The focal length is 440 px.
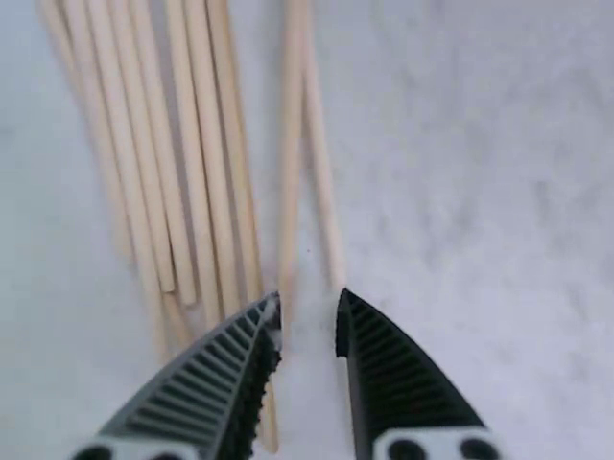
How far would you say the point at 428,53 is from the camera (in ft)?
0.413

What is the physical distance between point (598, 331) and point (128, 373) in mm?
175

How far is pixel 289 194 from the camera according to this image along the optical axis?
13.9cm

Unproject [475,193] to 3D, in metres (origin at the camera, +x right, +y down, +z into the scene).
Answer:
(0.055, -0.010, 0.137)

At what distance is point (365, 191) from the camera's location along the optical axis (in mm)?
140

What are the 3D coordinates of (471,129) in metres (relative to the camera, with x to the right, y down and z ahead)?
(0.052, -0.029, 0.131)

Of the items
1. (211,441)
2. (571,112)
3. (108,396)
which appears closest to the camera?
(211,441)

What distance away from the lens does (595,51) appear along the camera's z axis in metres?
0.122

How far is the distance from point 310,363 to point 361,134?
0.087m

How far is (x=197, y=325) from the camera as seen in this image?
163mm

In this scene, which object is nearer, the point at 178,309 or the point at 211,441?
the point at 211,441

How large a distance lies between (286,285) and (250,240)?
0.020 metres

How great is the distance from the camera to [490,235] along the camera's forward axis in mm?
141

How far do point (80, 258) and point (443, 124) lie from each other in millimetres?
135

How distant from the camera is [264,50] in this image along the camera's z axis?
0.430 feet

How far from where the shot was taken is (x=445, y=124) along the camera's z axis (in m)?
0.132

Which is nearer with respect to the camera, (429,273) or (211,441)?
(211,441)

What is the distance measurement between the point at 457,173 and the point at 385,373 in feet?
0.226

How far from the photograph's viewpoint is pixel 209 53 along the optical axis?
5.13 inches

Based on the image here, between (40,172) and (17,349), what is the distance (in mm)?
79

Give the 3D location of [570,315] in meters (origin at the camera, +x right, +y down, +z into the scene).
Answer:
(0.092, 0.030, 0.148)

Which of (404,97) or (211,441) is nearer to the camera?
(211,441)

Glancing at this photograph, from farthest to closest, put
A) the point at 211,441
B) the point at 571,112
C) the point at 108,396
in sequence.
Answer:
the point at 108,396 → the point at 571,112 → the point at 211,441
